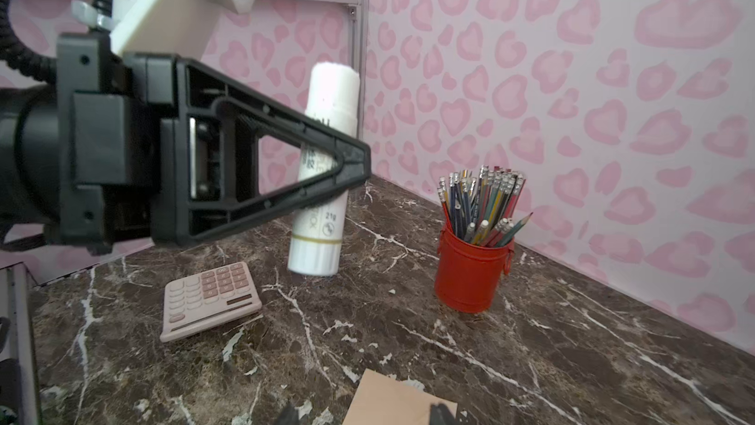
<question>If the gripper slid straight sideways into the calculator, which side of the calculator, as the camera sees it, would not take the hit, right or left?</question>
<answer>Left.</answer>
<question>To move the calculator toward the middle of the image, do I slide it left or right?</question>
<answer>Right.</answer>
